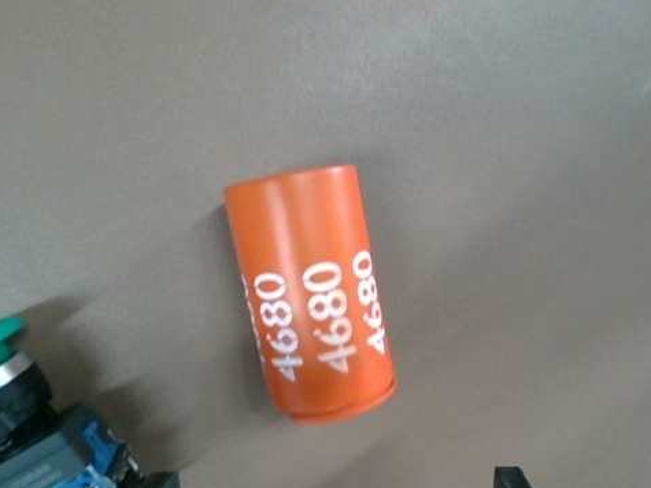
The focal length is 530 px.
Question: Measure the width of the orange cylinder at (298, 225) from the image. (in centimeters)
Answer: My estimate is 4.2 centimeters.

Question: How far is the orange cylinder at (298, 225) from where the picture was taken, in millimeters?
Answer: Around 165 millimeters.

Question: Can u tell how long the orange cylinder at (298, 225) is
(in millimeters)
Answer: It measures roughly 80 millimeters.

